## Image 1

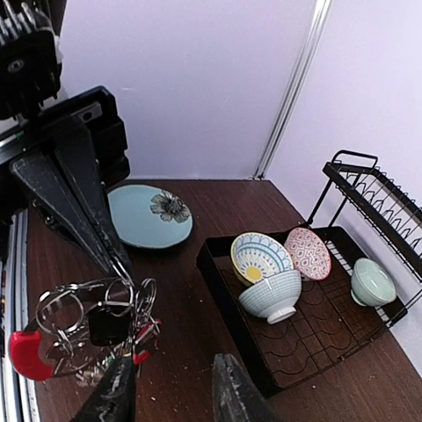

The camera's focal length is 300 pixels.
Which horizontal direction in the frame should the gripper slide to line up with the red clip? left
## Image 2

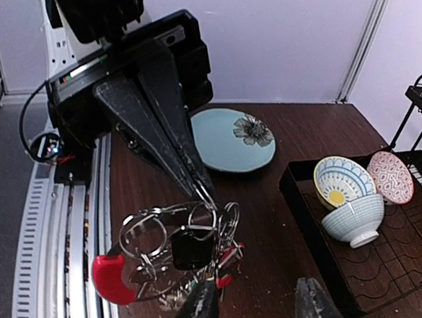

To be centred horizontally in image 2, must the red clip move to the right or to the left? right
